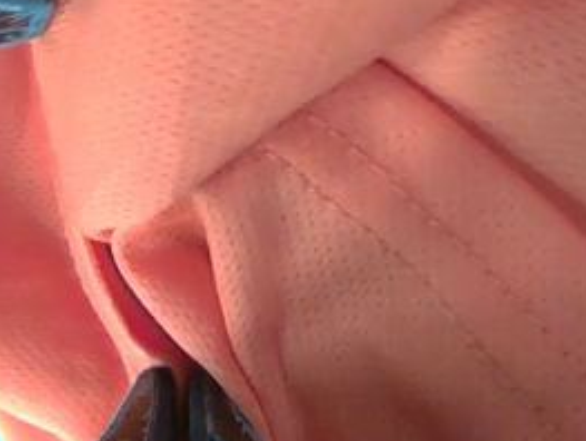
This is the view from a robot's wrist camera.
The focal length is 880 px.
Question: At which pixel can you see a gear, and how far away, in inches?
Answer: I'd need a view that shows the gear, and this one doesn't.

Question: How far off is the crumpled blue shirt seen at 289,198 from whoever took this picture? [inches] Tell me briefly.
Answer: I don't see the crumpled blue shirt anywhere in the frame.

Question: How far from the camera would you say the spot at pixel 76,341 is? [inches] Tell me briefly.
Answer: The camera is 5.9 inches from the spot at pixel 76,341.

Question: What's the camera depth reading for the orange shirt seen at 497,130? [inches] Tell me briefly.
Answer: Depth: 4.1 inches.

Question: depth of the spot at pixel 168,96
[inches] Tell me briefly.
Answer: The depth is 4.1 inches.

